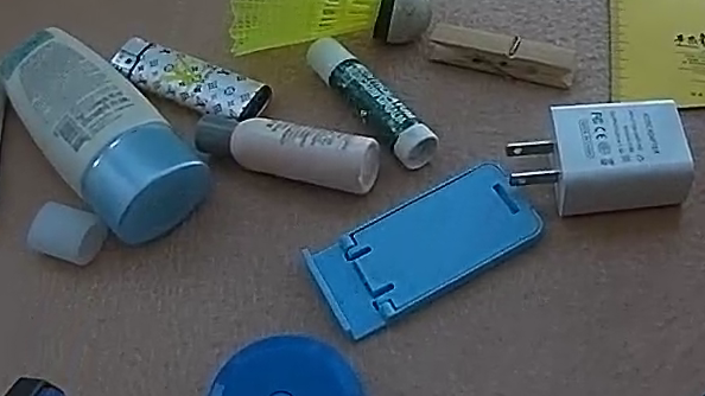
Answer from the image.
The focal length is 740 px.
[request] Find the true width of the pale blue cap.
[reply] ~42 mm
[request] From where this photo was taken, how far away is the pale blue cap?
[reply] ~251 mm
